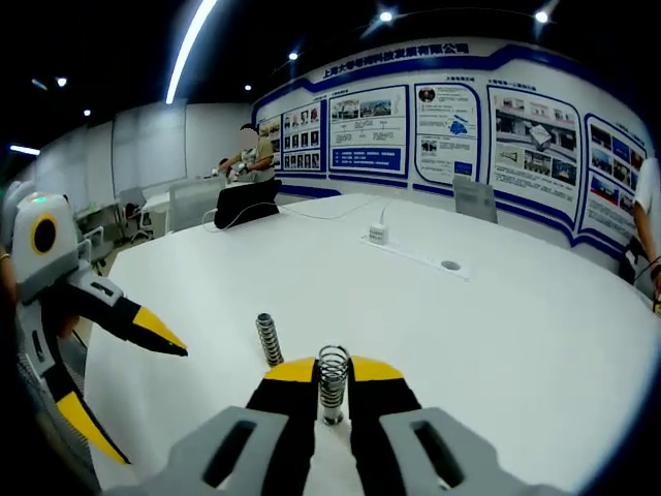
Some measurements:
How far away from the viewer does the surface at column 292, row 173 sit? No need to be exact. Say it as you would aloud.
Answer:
One hundred thirty-seven inches
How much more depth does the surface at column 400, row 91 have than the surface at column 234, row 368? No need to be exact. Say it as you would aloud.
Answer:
Sixty-two inches
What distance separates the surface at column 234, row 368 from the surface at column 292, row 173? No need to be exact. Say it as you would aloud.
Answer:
One hundred forty-five inches
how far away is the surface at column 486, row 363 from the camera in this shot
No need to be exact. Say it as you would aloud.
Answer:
Seven inches
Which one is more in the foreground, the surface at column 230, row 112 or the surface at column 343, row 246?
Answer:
The surface at column 343, row 246
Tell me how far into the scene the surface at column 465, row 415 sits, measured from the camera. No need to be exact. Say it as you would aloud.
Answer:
Five inches
